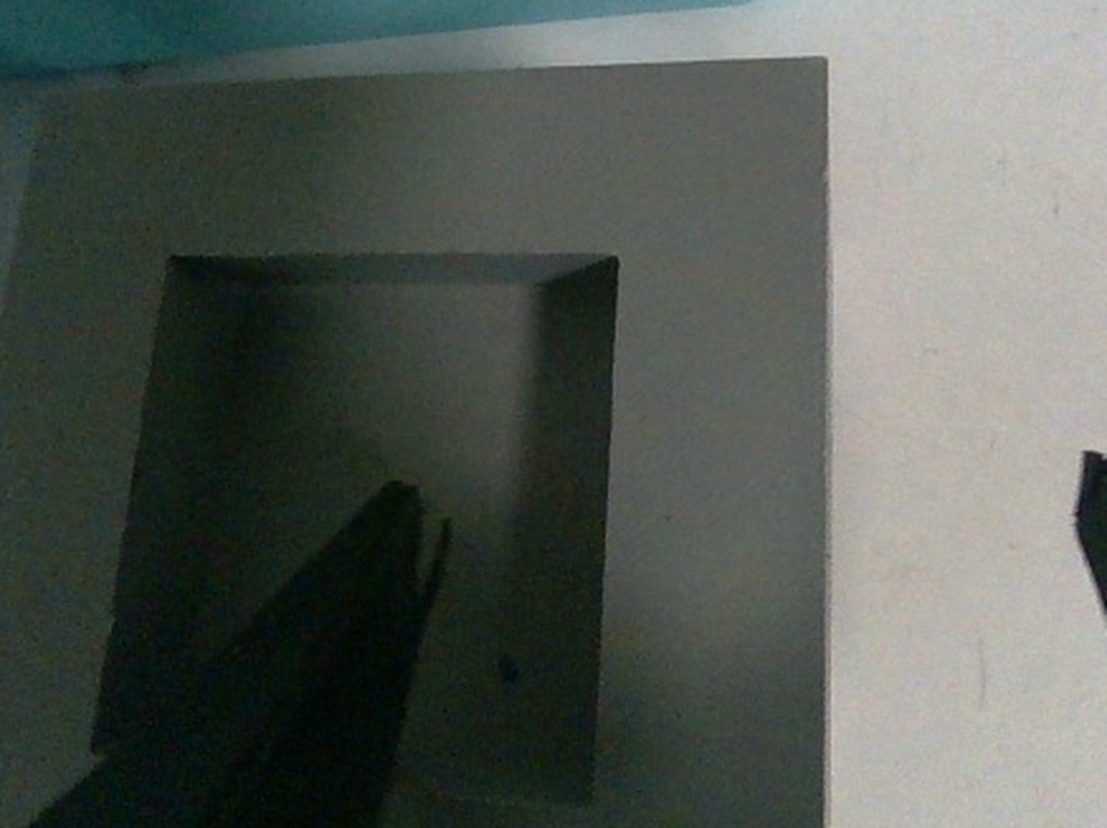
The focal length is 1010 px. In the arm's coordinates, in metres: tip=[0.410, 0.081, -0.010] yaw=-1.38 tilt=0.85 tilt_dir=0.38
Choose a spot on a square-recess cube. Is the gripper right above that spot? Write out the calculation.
Square-recess cube: pixel (728, 284)
Spot straight below the gripper: (705, 496)
Offset right in the picture ≈ 0.004 m
Offset up in the picture ≈ 0.020 m
Picture right, in the arm's axes = (cos(yaw), sin(yaw)) = (cos(-1.38), sin(-1.38)) = (0.190, -0.982)
Picture up, in the arm's axes = (-sin(yaw), cos(yaw)) = (0.982, 0.190)
Move = offset right × picture right + offset up × picture up = 0.004 × (0.190, -0.982) + 0.020 × (0.982, 0.190) = (0.020, 0.000) m
Goal = tip + move = (0.410, 0.081) + (0.020, 0.000) = (0.430, 0.081) m
Distance to move = √(0.020² + 0.000²) = 0.02000 m
Lined up (within 0.02 m)? 0.02000 ≥ 0.02, so no
